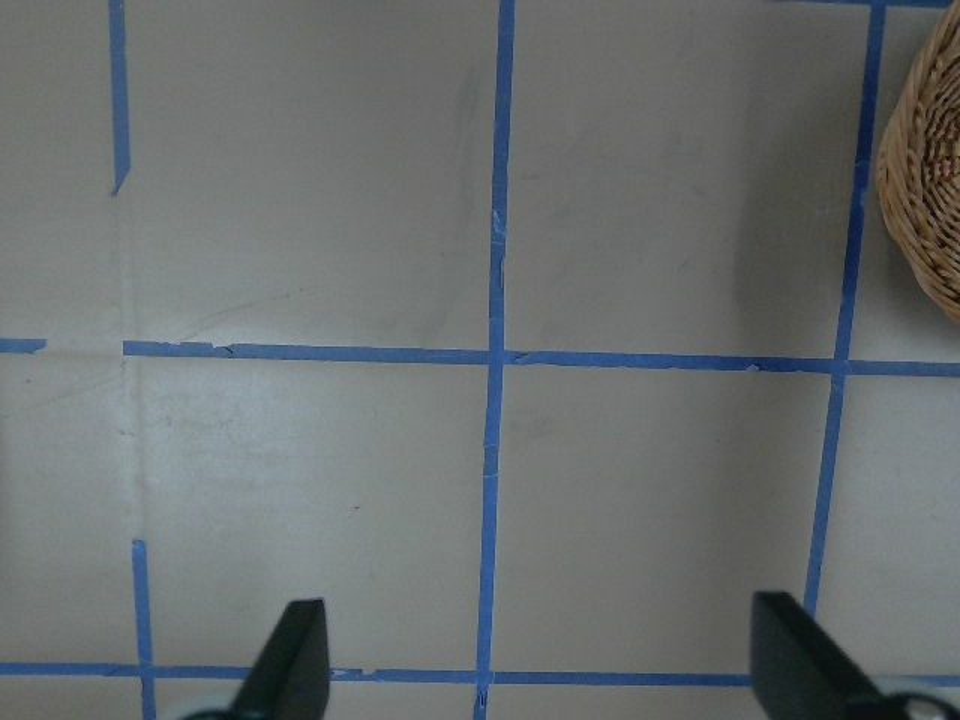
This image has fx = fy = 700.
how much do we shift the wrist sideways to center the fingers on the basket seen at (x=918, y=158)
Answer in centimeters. 22.5 cm right
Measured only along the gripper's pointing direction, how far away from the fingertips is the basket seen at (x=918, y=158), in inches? 9.4 in
